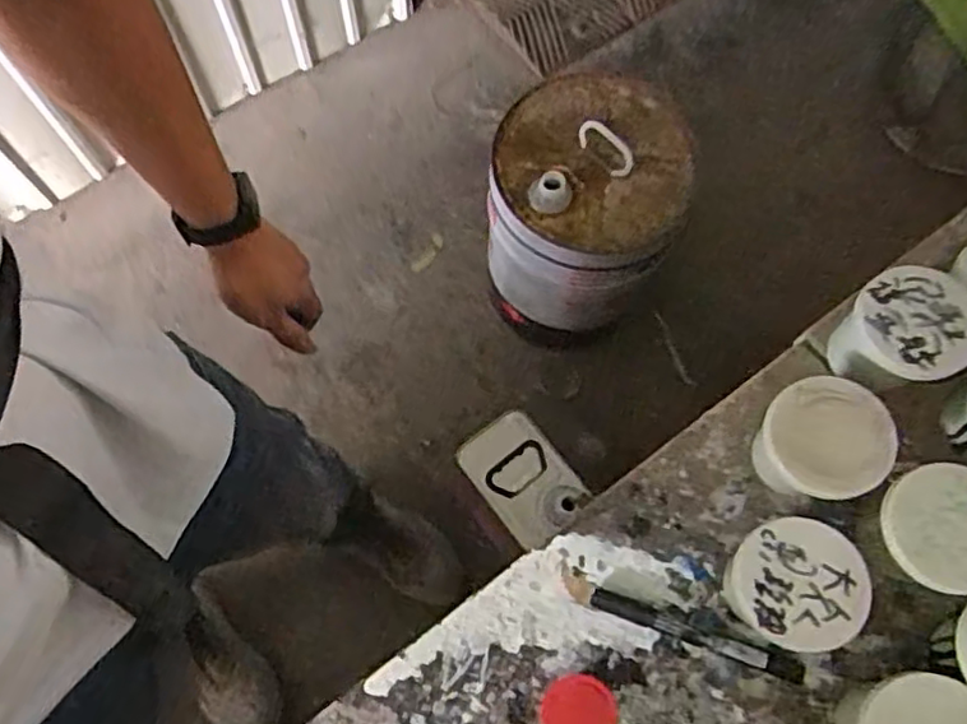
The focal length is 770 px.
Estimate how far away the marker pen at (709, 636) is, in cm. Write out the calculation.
Edges: (592, 592), (804, 673)
Actual size parallel to the image plane ≈ 14.4 cm
Size in pixels = √((804 - 592)² + (673 - 592)²) = 227 px
Distance = focal length × actual size / size in pixels = 770 × 14.4 / 227 = 48.8 cm
